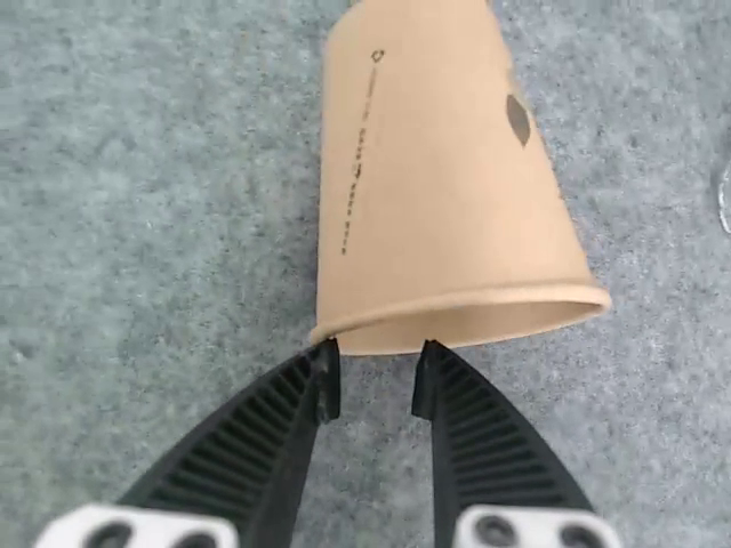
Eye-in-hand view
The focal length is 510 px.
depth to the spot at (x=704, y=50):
230 mm
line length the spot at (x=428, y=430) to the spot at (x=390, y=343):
36 mm
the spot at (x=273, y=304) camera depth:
168 mm
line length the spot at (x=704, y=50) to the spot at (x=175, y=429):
264 mm
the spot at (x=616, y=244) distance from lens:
199 mm
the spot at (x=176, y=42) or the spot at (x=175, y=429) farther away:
The spot at (x=176, y=42)
